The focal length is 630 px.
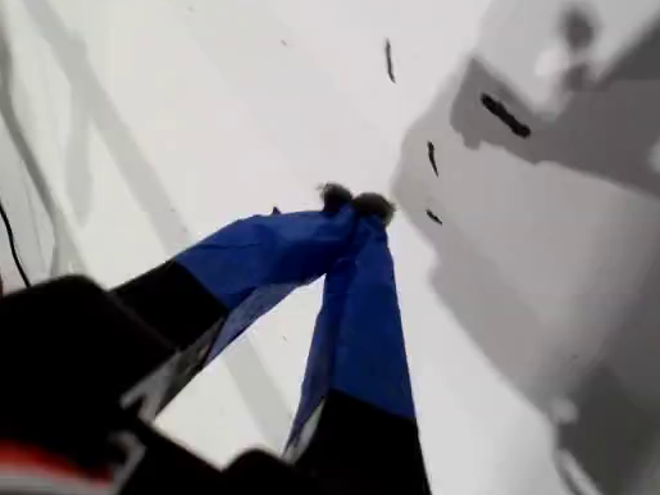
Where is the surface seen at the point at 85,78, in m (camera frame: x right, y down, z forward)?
(-0.136, -0.094, 0.354)

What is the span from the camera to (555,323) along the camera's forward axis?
0.508 feet

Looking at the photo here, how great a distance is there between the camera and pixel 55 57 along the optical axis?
0.385m

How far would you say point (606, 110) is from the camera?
13.4cm

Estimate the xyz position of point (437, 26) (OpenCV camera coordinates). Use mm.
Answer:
(27, -56, 159)

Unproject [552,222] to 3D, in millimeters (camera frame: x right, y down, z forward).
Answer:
(53, -6, 149)

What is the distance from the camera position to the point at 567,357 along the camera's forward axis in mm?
154

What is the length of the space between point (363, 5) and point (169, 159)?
0.143 meters

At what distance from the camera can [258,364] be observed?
28.2cm

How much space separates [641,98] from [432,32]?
0.055 meters

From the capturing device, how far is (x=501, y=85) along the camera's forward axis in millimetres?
150

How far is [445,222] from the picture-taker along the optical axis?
0.172 meters

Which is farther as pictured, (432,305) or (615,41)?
(432,305)

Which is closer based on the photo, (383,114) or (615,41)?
(615,41)

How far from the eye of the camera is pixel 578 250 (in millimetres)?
146

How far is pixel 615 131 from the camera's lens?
13.4 cm

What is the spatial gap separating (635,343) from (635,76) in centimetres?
5.8

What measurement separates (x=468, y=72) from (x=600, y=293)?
62 millimetres

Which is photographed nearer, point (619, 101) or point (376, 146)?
point (619, 101)

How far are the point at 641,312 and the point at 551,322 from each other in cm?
2.2

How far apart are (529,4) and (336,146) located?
0.074 m
